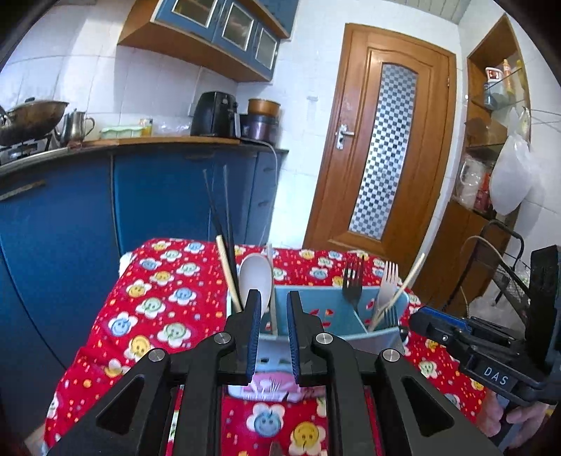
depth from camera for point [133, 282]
Approx. 0.9 feet

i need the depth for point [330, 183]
Approx. 4.8 feet

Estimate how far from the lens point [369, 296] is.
Approx. 0.7 feet

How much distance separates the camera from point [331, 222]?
Approx. 5.0 feet

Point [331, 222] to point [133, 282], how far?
Approx. 4.6 feet

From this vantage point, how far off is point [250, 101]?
Approx. 4.1 feet

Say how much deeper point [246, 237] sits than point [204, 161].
Approx. 2.0 feet

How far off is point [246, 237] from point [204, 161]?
Approx. 2.2 feet

